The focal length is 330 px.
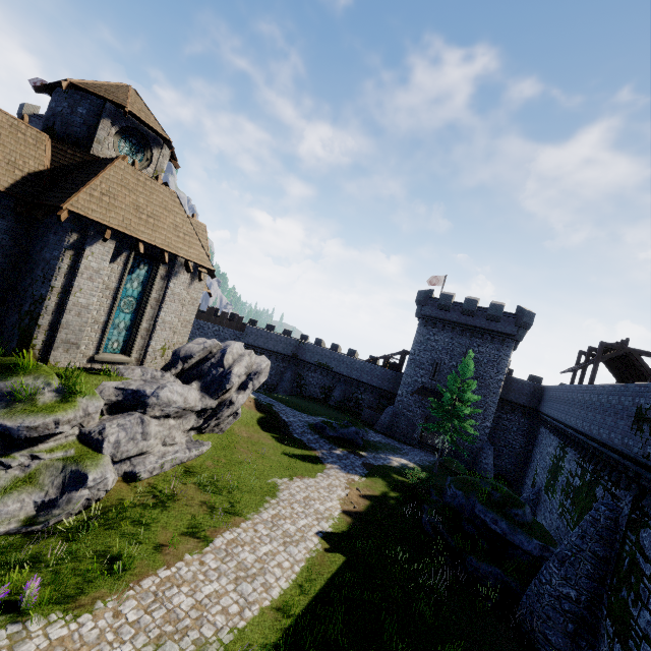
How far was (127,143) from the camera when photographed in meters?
16.6

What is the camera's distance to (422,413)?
118ft

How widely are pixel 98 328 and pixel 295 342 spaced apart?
34.8 metres

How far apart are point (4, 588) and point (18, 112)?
4705cm

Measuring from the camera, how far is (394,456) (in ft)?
94.9

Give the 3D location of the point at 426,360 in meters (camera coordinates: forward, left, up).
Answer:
(36.75, -11.43, -3.96)

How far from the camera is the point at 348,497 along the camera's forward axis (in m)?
18.8

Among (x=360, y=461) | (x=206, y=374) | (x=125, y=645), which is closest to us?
(x=125, y=645)

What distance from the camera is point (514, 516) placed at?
635 inches

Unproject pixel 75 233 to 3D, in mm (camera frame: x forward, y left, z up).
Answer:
(12320, 9452, 3484)

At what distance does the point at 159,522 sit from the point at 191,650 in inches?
183

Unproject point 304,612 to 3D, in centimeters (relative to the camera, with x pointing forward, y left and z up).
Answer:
(1023, 66, -903)

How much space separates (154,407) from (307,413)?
2151cm

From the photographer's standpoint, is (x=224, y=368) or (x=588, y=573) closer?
(x=588, y=573)

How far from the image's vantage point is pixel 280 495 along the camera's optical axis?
16.4 m

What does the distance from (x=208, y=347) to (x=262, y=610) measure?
39.5ft

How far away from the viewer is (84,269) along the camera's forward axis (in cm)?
1270

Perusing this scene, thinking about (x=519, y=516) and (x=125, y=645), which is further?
(x=519, y=516)

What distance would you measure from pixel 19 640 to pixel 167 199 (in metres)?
16.0

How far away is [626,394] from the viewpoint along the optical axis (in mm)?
12750

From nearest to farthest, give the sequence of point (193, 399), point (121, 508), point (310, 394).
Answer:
point (121, 508) < point (193, 399) < point (310, 394)

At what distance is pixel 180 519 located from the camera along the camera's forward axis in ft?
40.1

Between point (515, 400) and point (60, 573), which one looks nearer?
point (60, 573)
